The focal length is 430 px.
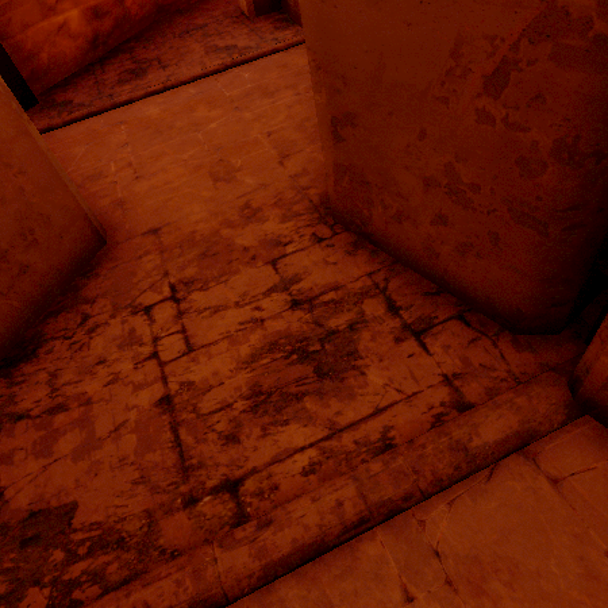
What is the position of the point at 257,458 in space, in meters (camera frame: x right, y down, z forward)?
(-0.30, 1.01, 2.77)

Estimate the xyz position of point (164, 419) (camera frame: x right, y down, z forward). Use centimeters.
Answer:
(-100, 83, 309)

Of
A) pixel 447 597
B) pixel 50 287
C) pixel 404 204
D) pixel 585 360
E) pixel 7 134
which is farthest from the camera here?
pixel 50 287

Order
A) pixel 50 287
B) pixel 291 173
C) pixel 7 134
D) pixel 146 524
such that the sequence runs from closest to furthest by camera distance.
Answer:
pixel 146 524, pixel 7 134, pixel 50 287, pixel 291 173

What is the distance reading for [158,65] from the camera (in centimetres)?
779

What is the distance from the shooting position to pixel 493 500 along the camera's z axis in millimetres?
2360

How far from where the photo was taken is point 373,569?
88.7 inches

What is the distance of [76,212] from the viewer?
4225 mm

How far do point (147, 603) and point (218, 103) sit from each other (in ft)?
19.9

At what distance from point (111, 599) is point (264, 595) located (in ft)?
2.84

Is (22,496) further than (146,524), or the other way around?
(22,496)

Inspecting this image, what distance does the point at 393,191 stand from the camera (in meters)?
3.20

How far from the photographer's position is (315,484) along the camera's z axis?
260 centimetres

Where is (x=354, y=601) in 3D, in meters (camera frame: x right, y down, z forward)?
(0.26, 1.54, 2.17)

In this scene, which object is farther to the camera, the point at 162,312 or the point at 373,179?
the point at 162,312

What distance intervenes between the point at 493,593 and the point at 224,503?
60.9 inches

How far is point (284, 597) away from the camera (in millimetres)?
2242

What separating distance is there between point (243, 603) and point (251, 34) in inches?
341

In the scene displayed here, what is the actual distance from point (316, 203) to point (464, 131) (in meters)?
2.16

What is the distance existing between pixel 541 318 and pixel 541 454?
90 cm

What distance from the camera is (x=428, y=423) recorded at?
2718 mm

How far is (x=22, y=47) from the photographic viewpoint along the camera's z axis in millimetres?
7461

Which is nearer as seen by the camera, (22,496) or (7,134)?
(22,496)
